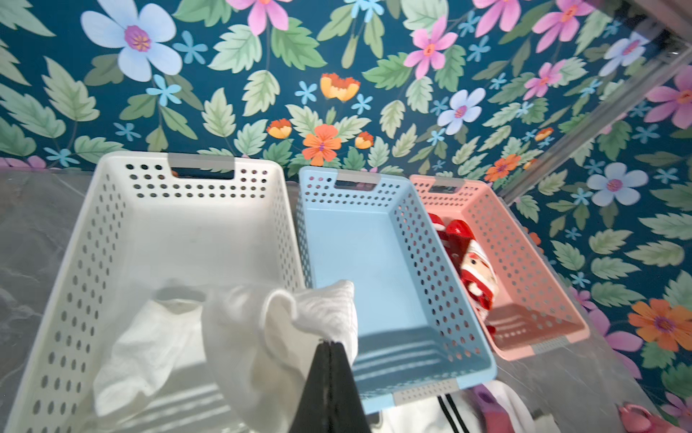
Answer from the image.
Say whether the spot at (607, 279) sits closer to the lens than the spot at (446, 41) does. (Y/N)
N
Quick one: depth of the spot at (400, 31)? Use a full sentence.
Relative to the camera, the spot at (400, 31) sits at a depth of 32.8cm.
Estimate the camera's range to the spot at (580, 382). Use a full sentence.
From the look of it, the spot at (580, 382) is 41.5cm from the camera.
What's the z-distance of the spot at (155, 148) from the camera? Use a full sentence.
Relative to the camera, the spot at (155, 148) sits at a depth of 37.0cm.
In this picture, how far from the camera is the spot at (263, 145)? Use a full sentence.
Relative to the camera, the spot at (263, 145) sits at a depth of 41.2cm.
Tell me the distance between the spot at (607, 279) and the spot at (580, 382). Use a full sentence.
The actual distance between the spot at (607, 279) and the spot at (580, 382) is close to 27.0cm.
